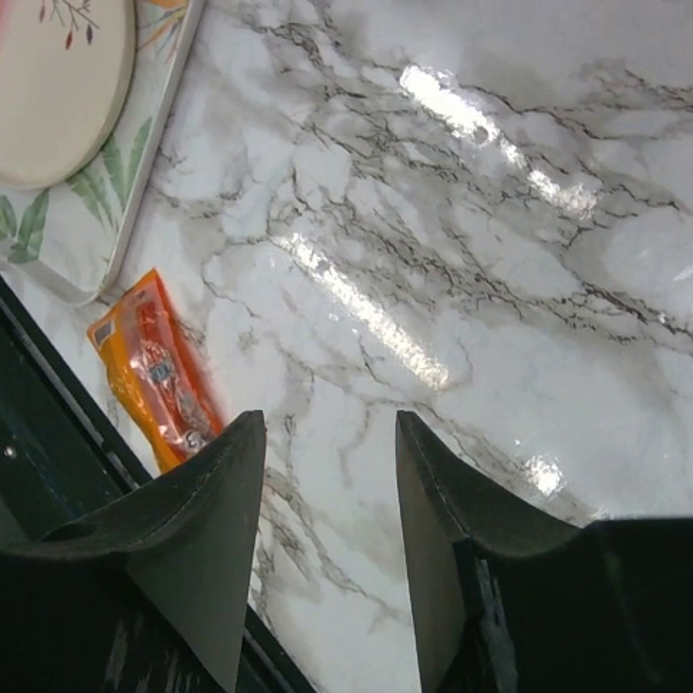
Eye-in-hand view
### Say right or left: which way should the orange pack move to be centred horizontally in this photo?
Right.

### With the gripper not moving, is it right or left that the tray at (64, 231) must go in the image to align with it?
Right.

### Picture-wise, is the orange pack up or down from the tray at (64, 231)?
Down.

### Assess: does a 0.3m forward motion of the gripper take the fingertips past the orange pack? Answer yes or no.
Yes.

